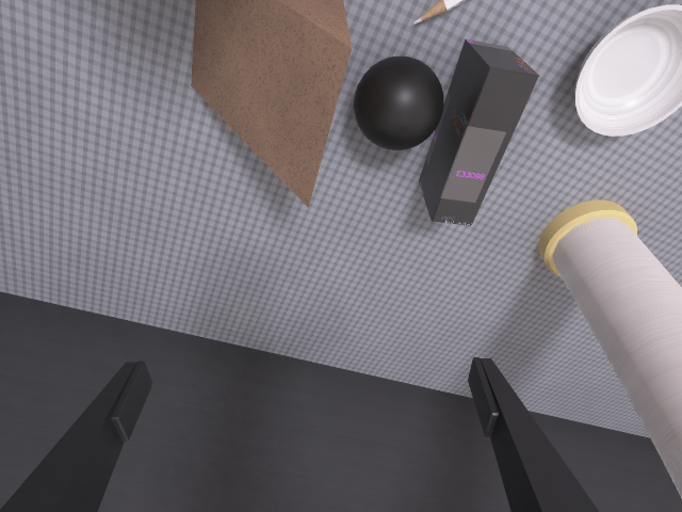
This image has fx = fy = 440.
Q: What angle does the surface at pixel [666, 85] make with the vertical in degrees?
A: 43 deg.
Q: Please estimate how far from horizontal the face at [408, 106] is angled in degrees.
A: 21 deg.
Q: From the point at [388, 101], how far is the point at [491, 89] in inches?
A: 2.7 inches.
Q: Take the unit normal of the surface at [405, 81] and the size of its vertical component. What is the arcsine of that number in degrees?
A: 41 deg.
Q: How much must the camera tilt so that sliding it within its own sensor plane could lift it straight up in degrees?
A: 49 deg.
